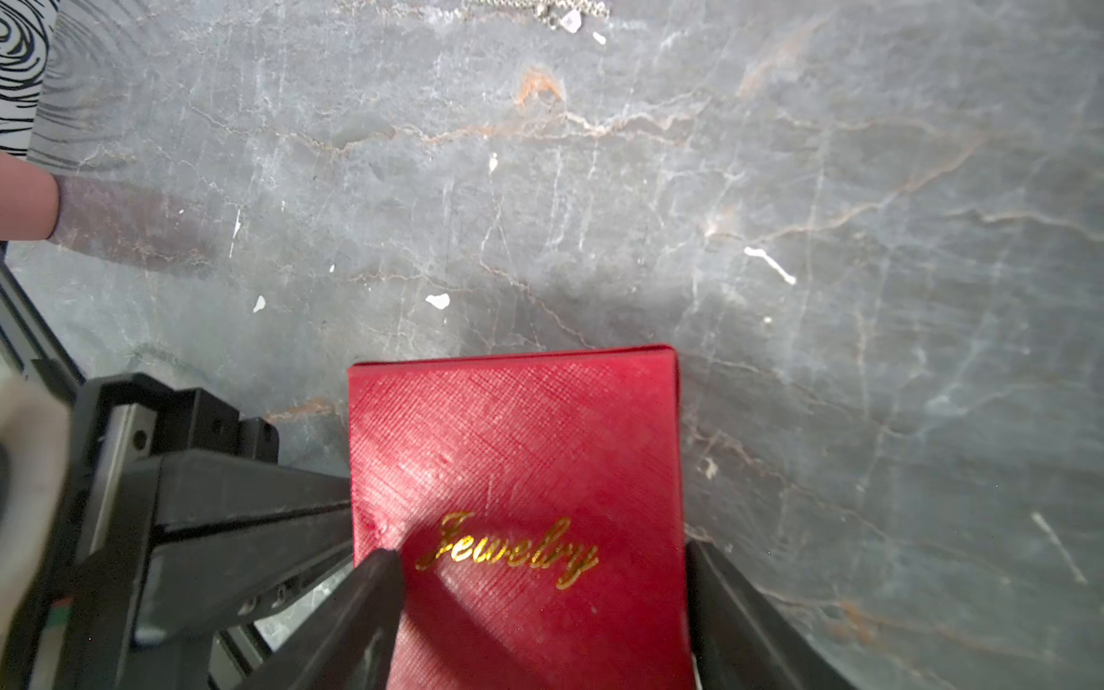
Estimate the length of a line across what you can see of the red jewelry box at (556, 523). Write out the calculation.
Actual size ≈ 8.1 cm
Edge pixels: (354, 533), (682, 517)
Size in pixels = √((682 - 354)² + (533 - 517)²) = 328 px
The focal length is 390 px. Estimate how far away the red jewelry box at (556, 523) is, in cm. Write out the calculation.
Depth = focal length × actual size / size in pixels = 390 × 8.1 / 328 = 9.6 cm
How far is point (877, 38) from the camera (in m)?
0.10
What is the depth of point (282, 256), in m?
0.20
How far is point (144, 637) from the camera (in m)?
0.09
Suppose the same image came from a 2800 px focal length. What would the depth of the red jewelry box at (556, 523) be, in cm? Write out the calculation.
Depth = focal length × actual size / size in pixels = 2800 × 8.1 / 328 = 69.1 cm
